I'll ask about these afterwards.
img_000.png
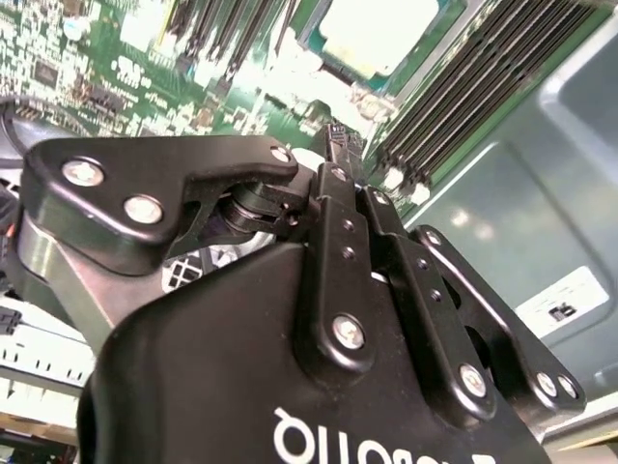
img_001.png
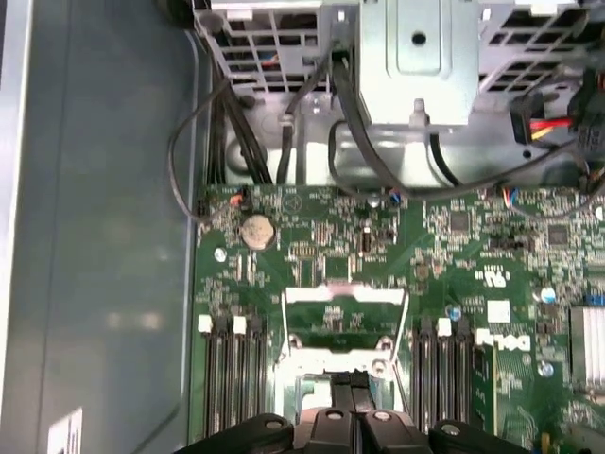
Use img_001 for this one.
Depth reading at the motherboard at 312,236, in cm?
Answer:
About 23.0 cm
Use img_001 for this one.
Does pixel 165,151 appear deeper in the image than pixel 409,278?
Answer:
No
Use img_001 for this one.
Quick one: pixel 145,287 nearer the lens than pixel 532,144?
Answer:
Yes
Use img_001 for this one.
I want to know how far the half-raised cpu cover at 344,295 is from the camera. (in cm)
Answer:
About 22.4 cm
